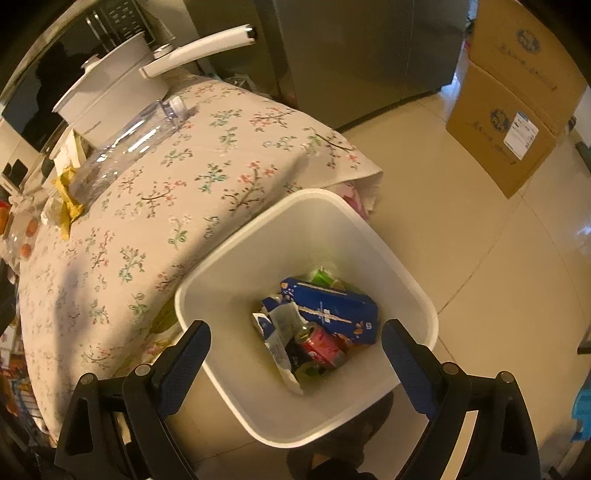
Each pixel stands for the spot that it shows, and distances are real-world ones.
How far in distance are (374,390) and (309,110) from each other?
1.807 feet

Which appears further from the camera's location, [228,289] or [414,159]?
[414,159]

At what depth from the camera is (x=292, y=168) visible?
21.8 centimetres

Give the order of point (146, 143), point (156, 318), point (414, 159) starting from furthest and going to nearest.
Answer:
1. point (414, 159)
2. point (146, 143)
3. point (156, 318)

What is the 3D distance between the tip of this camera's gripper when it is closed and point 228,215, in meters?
0.13

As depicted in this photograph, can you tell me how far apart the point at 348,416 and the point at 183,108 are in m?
0.43

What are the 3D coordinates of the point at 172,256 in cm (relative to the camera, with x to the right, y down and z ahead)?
(-11.8, -0.4, 19.3)

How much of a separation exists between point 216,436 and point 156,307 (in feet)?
1.39

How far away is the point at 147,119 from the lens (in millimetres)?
235

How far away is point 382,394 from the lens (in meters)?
0.17

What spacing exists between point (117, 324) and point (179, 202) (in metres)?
0.15

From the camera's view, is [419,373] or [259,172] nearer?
[419,373]

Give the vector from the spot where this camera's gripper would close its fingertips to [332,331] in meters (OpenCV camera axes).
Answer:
(0.060, 0.087, 0.250)

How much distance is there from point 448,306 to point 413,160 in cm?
41.2

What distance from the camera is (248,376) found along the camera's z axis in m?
0.26

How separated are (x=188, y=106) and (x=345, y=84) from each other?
37.7 cm

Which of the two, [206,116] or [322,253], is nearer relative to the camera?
[206,116]

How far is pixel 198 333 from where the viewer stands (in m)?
0.09

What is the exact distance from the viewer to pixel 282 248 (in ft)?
1.03

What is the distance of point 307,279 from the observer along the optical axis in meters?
0.47

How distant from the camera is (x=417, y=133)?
57.7 cm

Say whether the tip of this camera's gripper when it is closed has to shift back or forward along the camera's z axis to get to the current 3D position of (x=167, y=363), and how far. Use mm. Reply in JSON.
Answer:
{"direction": "back", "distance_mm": 58}

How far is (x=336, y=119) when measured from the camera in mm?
525

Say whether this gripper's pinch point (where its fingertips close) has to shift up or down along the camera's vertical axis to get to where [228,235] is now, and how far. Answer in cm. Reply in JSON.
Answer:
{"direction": "up", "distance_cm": 6.3}

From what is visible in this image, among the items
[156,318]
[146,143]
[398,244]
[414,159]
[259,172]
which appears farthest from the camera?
[414,159]

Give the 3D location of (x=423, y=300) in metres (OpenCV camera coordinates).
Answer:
(0.124, 0.040, 0.196)

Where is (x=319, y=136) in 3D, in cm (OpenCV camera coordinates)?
(2.4, -13.2, 21.6)
